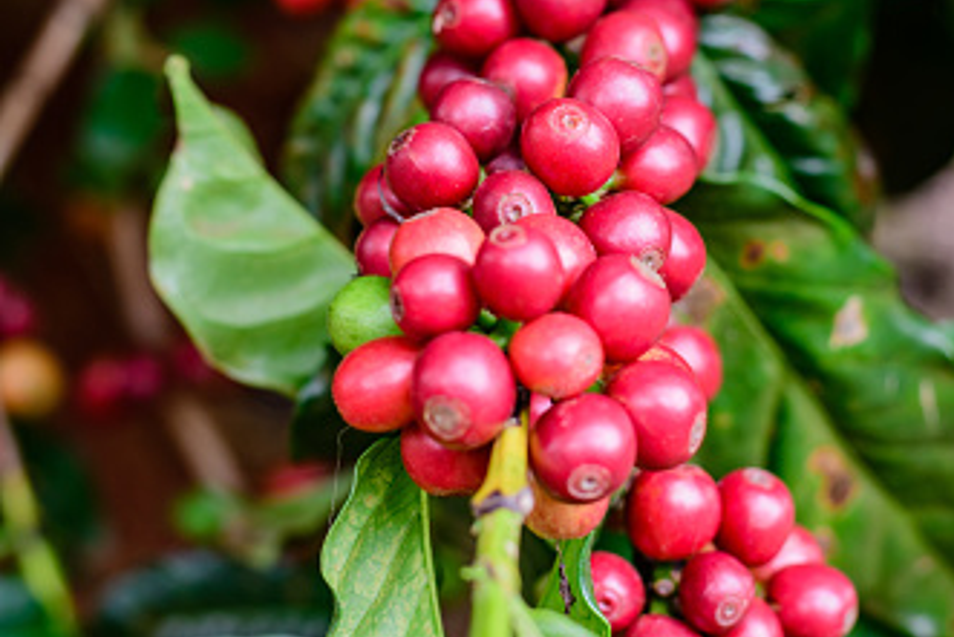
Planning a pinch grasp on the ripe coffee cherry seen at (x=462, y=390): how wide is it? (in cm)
Approximately 1.3 cm

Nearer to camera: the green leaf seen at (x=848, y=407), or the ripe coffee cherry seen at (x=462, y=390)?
The ripe coffee cherry

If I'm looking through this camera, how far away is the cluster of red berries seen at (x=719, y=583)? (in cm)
Approximately 23.5 cm

